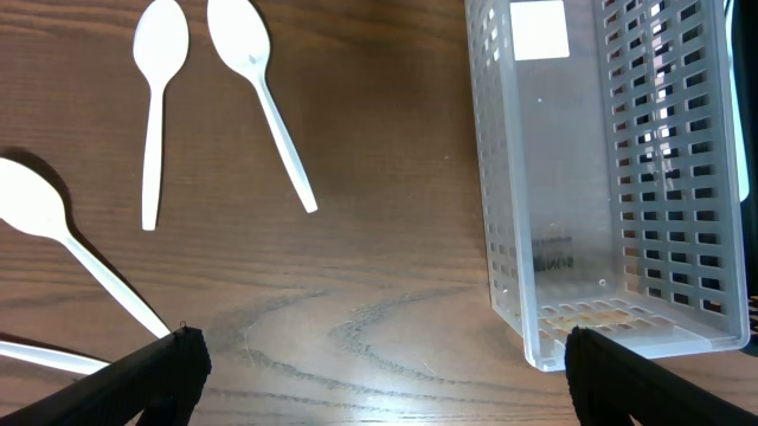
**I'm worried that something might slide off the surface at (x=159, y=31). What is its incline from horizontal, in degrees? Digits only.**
1

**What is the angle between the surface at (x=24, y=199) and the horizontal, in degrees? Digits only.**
7

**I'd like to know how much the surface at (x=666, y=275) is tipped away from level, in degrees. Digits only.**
85

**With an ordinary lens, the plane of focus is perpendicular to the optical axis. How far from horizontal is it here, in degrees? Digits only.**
4

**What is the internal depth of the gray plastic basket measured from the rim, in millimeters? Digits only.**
95

